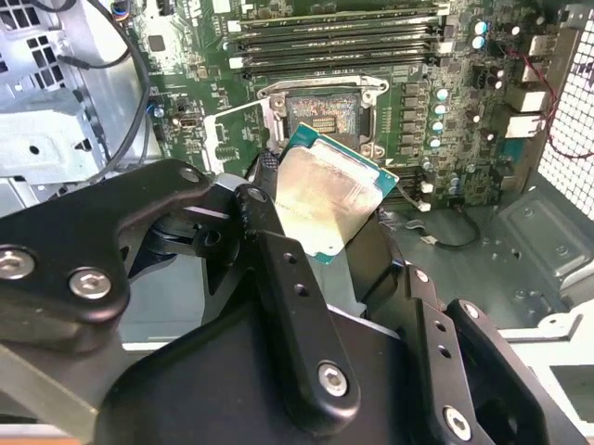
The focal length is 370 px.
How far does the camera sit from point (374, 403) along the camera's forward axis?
69 millimetres

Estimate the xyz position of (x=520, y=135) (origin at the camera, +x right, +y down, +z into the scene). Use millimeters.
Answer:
(171, -65, 277)

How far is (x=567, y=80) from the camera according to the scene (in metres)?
0.245

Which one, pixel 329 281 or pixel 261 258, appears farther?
pixel 329 281

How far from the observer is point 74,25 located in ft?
0.912

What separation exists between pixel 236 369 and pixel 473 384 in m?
0.070

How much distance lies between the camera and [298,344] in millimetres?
64

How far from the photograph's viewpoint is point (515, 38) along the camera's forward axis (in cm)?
26.0

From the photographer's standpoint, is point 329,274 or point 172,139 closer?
point 329,274

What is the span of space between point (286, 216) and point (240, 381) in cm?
9.1

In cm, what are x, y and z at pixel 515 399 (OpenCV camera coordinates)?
(5.2, 4.2, 8.7)

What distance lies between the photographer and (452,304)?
0.365ft

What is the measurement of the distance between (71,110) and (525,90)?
30.7cm

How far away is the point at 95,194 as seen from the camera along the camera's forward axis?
0.079 metres

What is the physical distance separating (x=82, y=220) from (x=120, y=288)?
0.018m

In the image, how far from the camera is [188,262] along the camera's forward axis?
0.322m

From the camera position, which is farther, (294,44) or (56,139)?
(294,44)

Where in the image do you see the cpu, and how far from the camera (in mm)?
(329, 198), 143 mm
